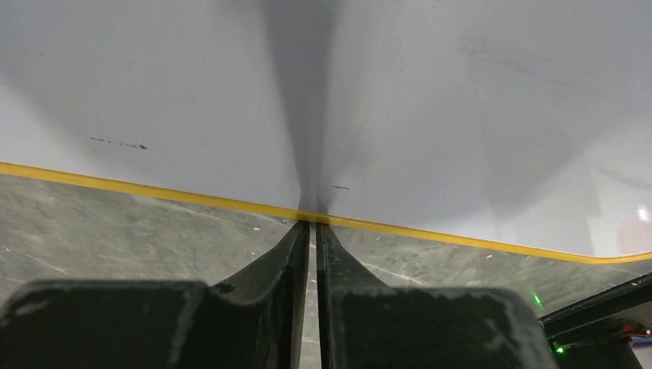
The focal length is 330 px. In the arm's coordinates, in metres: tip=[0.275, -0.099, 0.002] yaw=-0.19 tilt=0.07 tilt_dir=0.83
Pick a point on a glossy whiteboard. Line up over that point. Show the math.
Glossy whiteboard: at (444, 117)
Where the gripper would land: (311, 224)
Offset right in the picture ≈ 0.045 m
Offset up in the picture ≈ 0.059 m
Picture right, in the arm's axes = (cos(yaw), sin(yaw)) = (cos(-0.19), sin(-0.19)) = (0.982, -0.189)
Picture up, in the arm's axes = (-sin(yaw), cos(yaw)) = (0.189, 0.982)
Move = offset right × picture right + offset up × picture up = 0.045 × (0.982, -0.189) + 0.059 × (0.189, 0.982) = (0.055, 0.049) m
New position = tip + move = (0.275, -0.099) + (0.055, 0.049) = (0.330, -0.050) m
Distance to move = √(0.055² + 0.049²) = 0.074 m
Lined up before moving (within 0.02 m)? 0.074 ≥ 0.02, so no
